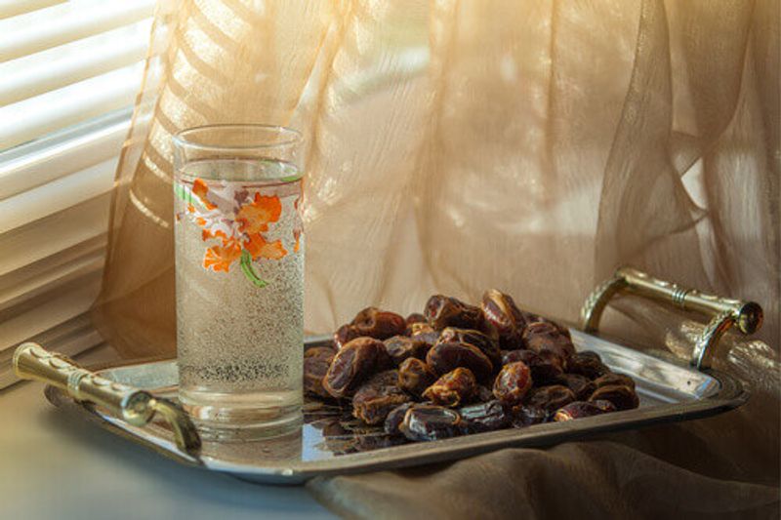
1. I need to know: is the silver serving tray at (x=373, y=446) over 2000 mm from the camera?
No
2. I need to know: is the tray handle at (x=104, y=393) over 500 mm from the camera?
Yes
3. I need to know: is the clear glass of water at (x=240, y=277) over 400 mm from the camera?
Yes
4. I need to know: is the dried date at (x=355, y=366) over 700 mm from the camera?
Yes
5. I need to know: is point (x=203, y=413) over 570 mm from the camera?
Yes
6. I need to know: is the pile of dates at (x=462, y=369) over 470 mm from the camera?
Yes
